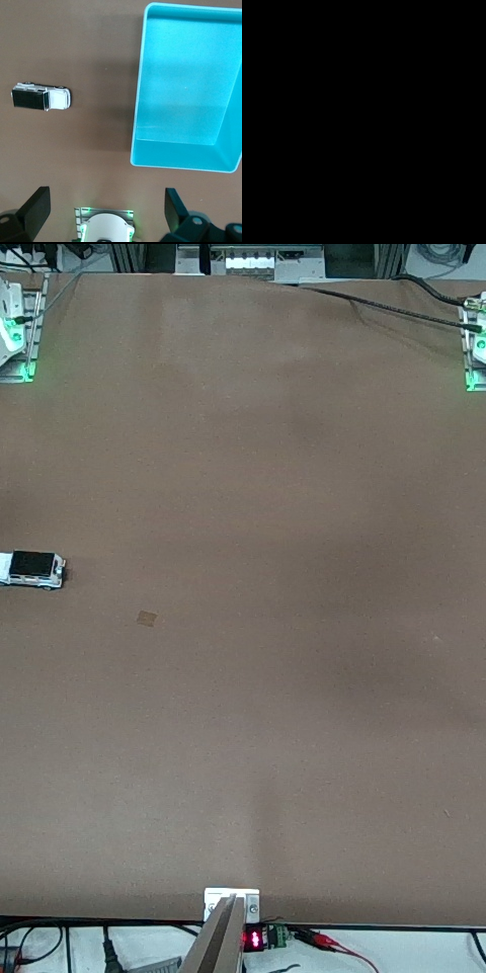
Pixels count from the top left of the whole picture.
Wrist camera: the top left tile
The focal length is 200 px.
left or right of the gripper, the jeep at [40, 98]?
left
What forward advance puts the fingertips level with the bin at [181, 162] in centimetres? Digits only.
28
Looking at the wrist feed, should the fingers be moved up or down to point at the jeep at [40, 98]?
up
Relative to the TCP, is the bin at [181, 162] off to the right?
yes
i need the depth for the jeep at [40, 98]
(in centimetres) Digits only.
44
